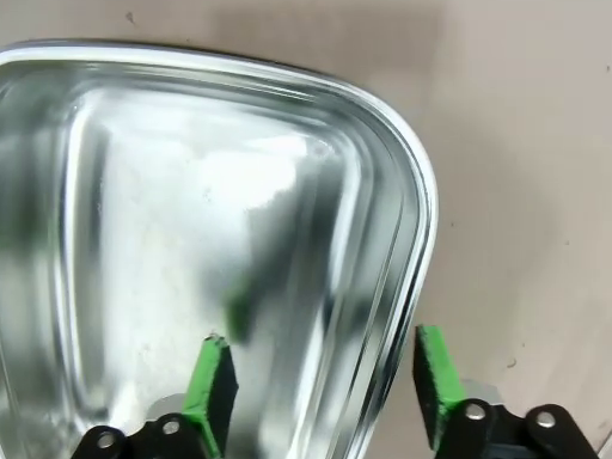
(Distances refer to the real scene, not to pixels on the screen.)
Input: Straight-line distance, point x=343, y=350 to point x=458, y=147?
Output: 8 cm
Input: Next: point x=209, y=242 or point x=196, y=442, which is closer to the camera?
Output: point x=196, y=442
Input: point x=175, y=171 further than 6 cm from cam
Answer yes or no.
Output: yes
Input: How long would a straight line from point x=51, y=311 to point x=209, y=242 be?
Output: 8 cm
Input: Work out how far point x=68, y=142 is from the camera's viewpoint.
Output: 14 cm
Input: Compute the depth of point x=343, y=350 in camera coordinates.
Output: 15 cm
